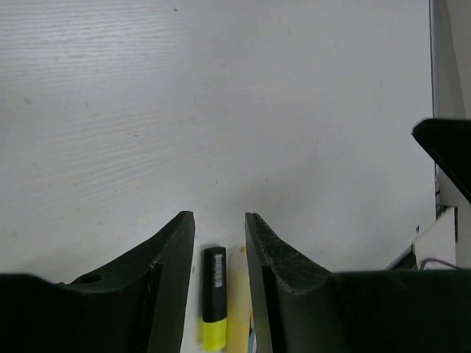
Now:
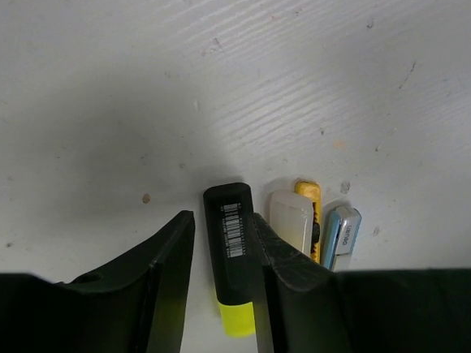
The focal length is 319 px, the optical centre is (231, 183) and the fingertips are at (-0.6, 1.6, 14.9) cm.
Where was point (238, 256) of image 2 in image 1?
[220, 287]
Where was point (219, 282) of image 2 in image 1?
[208, 304]
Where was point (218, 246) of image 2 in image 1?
[209, 279]
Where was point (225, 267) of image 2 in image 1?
[212, 293]
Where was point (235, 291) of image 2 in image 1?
[218, 309]
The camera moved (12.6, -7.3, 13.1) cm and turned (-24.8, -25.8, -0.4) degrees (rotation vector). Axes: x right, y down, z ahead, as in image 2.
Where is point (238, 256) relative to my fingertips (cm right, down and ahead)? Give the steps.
In image 1: (220, 287)
Lens distortion: small
Without the rotation = (220, 287) rotated by (24.8, 25.8, 0.4) degrees = (371, 146)
Disparity in x = 371 - 238 = 133 px
Pixels from centre = 371 - 231 = 140 px
Depth = (focal length * move right - pixels from centre * move ahead) / disparity = (319 * 12.6 - 140 * 13.1) / 133 = (4019.4 - 1834) / 133 = 2185.4 / 133 = 16.4 cm
Right of the camera = (x - centre x) * depth / focal length = (238 - 231) * 16.4 / 319 = 0.4 cm
Down from the camera = (y - centre y) * depth / focal length = (256 - 183) * 16.4 / 319 = 3.8 cm
Offset = (right, down, depth) - fingertips = (0.4, 3.8, 16.4) - (-0.6, 1.6, 14.9) = (1.0, 2.2, 1.5) cm
Is that point where the fingertips would close? no
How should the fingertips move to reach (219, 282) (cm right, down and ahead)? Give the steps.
In image 1: (208, 304)
Lens distortion: small
Without the rotation = (208, 304) rotated by (24.8, 25.8, 0.4) degrees = (356, 162)
Disparity in x = 356 - 219 = 137 px
Pixels from centre = 356 - 231 = 125 px
Depth = (focal length * move right - pixels from centre * move ahead) / disparity = (319 * 12.6 - 125 * 13.1) / 137 = (4019.4 - 1637.5) / 137 = 2381.9 / 137 = 17.4 cm
Right of the camera = (x - centre x) * depth / focal length = (219 - 231) * 17.4 / 319 = -0.7 cm
Down from the camera = (y - centre y) * depth / focal length = (282 - 183) * 17.4 / 319 = 5.4 cm
Offset = (right, down, depth) - fingertips = (-0.7, 5.4, 17.4) - (-0.6, 1.6, 14.9) = (-0.1, 3.8, 2.5) cm
Is that point where the fingertips would close? no
